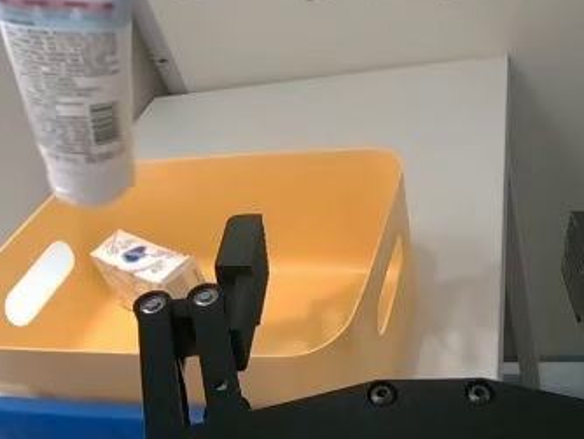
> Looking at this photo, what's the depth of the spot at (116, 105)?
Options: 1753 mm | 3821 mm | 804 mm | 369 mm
369 mm
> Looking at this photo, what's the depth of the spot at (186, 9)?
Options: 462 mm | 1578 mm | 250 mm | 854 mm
854 mm
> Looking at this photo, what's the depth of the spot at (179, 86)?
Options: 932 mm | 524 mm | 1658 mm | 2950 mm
932 mm
